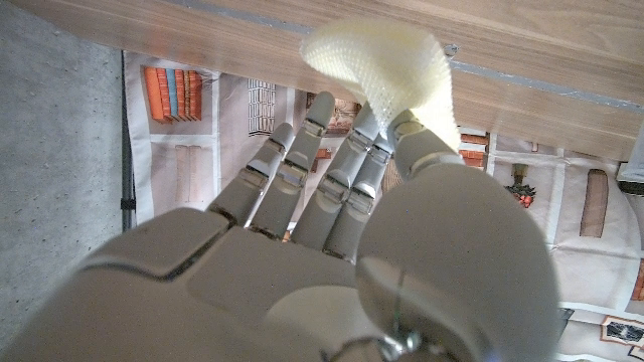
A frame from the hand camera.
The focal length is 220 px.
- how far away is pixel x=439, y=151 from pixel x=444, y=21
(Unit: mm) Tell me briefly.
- The real-world distance between pixel x=444, y=21 and pixel x=439, y=151 is approximately 183 millimetres.
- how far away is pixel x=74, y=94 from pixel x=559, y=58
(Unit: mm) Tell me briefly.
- The real-world distance between pixel x=559, y=58 and pixel x=74, y=94 is approximately 798 millimetres.
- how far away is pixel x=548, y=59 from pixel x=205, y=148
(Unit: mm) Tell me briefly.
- The real-world distance between pixel x=205, y=148 and pixel x=548, y=59 is approximately 612 millimetres.
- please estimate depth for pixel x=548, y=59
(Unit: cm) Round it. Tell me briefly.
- Pixel x=548, y=59 sits 23 centimetres from the camera.
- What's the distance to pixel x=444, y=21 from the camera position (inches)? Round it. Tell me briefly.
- In camera coordinates, pixel x=444, y=21 has a depth of 8 inches.
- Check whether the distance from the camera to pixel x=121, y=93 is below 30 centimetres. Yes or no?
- No.
